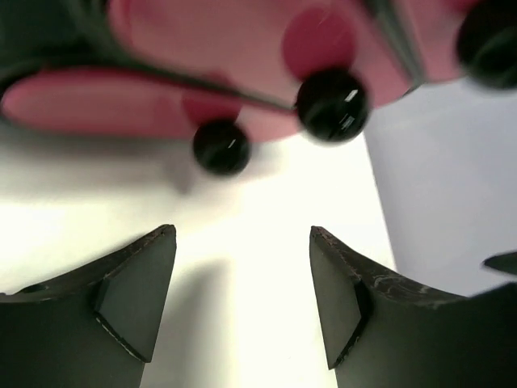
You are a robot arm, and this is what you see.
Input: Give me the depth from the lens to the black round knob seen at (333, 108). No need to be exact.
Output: 5 inches
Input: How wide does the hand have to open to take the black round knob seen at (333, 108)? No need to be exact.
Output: 1 inch
